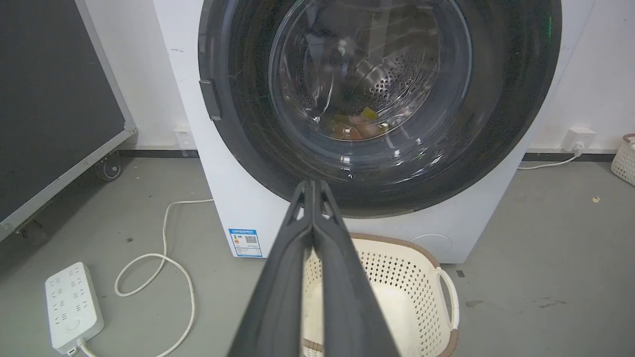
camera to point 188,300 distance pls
Depth: 0.595 m.
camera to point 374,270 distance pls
Depth: 0.589 m.
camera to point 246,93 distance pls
Depth: 0.383 m.
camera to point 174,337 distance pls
Depth: 0.525 m.
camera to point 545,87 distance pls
Depth: 0.313 m.
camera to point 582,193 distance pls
Depth: 0.861 m.
